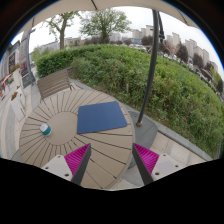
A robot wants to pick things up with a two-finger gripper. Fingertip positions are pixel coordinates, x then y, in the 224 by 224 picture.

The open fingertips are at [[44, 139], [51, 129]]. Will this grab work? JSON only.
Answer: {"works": false, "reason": "slips"}

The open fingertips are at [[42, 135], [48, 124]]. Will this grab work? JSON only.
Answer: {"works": true}

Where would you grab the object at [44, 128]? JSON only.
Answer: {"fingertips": [[42, 135], [49, 124]]}

